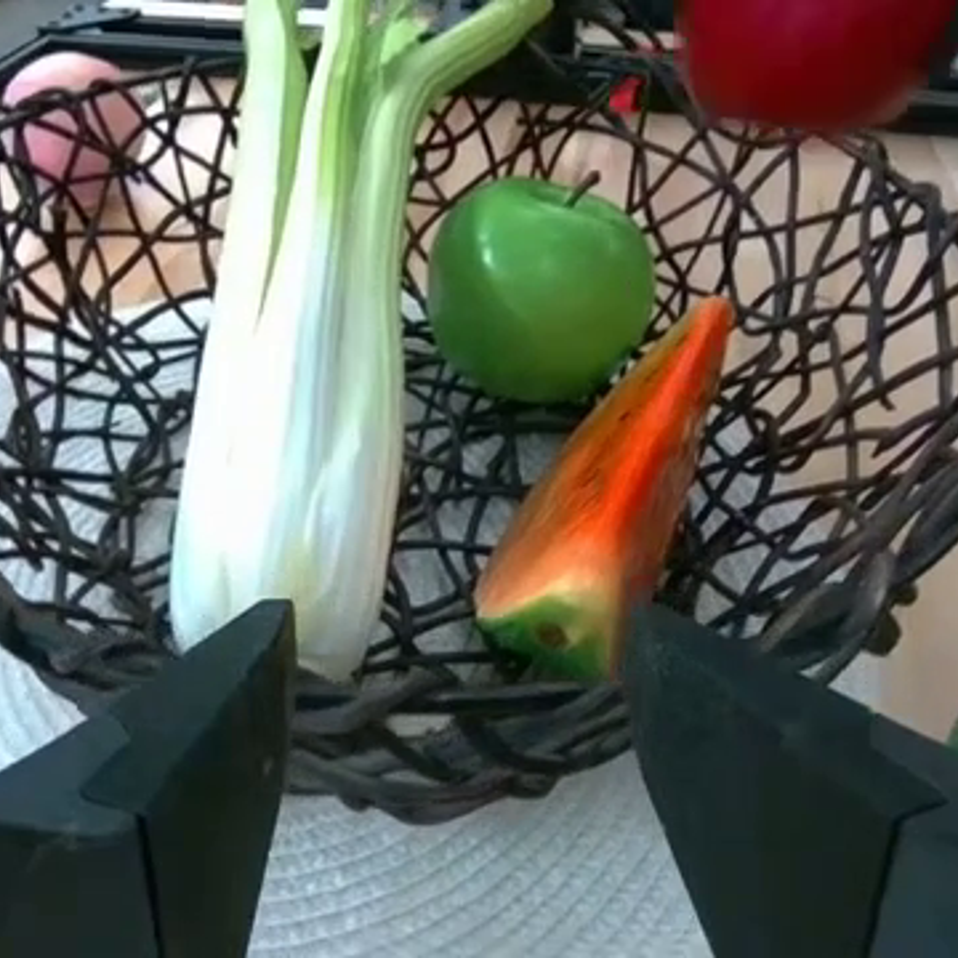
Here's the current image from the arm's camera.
TCP delta to the green apple at (538, 256): 4 cm to the right, 3 cm up and 20 cm forward
range to the basket at (6, 480) from gripper tips: 20 cm
